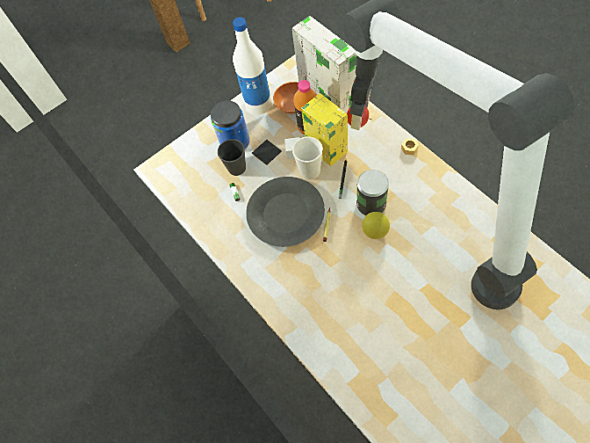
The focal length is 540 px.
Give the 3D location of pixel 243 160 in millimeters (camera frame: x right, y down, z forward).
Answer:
(-132, -157, 1388)

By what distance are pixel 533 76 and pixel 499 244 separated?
1.898 meters

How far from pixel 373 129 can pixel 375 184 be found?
0.260 meters

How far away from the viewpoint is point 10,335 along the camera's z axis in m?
2.258

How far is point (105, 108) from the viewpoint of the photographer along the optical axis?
2759mm

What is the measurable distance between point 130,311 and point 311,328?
4.130 feet

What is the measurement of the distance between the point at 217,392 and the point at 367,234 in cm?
111.4

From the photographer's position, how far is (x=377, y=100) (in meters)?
2.626

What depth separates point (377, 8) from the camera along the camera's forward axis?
41.25 inches

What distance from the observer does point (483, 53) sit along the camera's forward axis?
2698 millimetres

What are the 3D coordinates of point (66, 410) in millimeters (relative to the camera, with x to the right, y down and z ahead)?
(-883, 728, 2099)

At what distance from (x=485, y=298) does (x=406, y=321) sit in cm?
18.1

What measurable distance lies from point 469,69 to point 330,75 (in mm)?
554

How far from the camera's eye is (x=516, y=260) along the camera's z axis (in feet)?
3.464

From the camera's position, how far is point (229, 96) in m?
2.722

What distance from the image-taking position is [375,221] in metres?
1.264

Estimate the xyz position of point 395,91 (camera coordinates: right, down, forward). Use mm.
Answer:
(493, -635, 2640)

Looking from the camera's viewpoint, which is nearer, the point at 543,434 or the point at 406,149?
the point at 543,434

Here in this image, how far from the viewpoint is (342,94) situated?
1.404m
